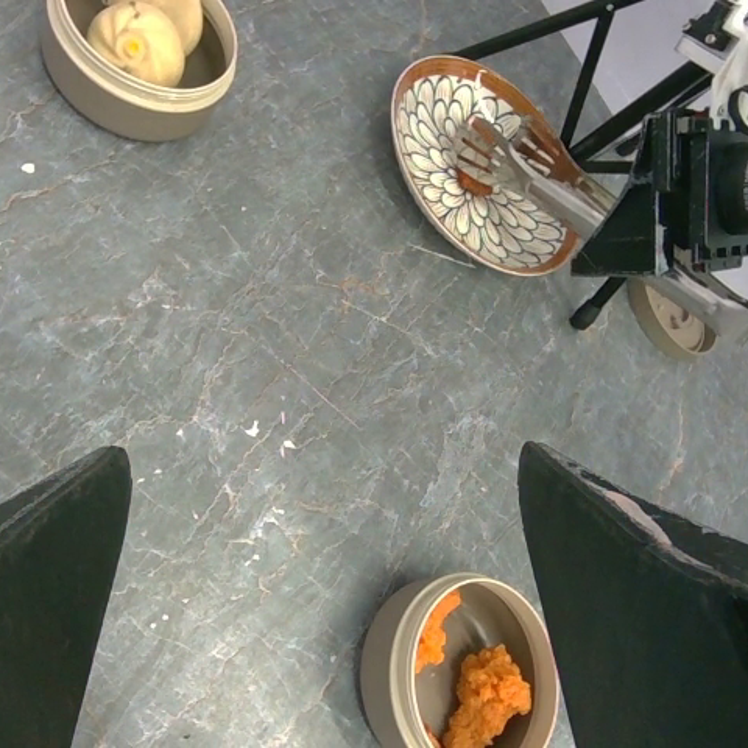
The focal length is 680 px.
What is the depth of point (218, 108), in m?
0.48
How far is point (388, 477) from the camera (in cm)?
45.3
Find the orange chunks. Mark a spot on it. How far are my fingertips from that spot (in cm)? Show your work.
Where the fingertips would meet: pixel (321, 460), depth ≈ 14.9 cm
Orange chunks: pixel (485, 694), depth ≈ 40.0 cm
Ahead = object depth - fingertip depth = 40.0 - 14.9 = 25.1 cm
Right of the fingertips ≈ 9.5 cm
Down from the fingertips ≈ 17.1 cm
Straight-line distance = sqrt(ahead^2 + right^2 + down^2) = sqrt(25.1^2 + 9.5^2 + 17.1^2) = 31.8 cm
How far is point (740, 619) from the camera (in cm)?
6.8
